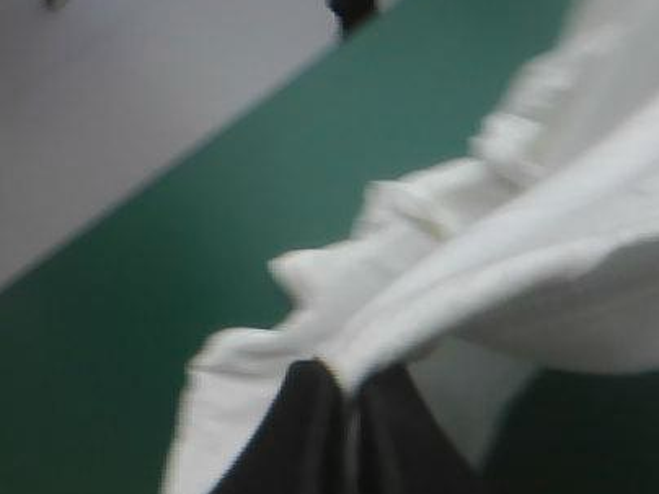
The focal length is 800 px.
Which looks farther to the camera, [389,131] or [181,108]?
[181,108]

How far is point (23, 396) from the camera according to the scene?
2.251ft

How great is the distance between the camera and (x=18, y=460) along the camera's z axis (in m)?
0.65

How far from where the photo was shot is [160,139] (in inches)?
86.66

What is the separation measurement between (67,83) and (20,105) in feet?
0.55

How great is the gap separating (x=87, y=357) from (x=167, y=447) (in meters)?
0.12

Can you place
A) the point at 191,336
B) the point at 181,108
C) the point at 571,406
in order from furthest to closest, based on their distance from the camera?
the point at 181,108, the point at 191,336, the point at 571,406

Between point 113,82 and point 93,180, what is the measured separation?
0.39 metres

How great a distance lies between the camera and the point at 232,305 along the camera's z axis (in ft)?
2.17

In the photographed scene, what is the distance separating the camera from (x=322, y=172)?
706mm

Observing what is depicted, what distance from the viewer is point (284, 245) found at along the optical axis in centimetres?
67.6

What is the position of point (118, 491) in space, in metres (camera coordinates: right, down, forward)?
(-0.153, 0.178, 0.604)

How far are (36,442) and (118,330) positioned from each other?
105mm

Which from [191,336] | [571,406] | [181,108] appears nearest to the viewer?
[571,406]

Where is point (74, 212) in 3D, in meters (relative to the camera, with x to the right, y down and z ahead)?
(-0.672, -0.092, 2.146)

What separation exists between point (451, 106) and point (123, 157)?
1662mm

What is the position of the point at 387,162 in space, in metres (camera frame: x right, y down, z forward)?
(0.050, -0.073, 0.684)

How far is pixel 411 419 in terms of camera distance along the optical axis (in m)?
0.10

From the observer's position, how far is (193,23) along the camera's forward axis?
2.45m

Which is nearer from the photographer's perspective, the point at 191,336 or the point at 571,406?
the point at 571,406

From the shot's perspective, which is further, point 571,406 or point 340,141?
point 340,141

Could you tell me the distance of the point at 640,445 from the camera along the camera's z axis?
1.568 feet

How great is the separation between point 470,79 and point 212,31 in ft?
5.97
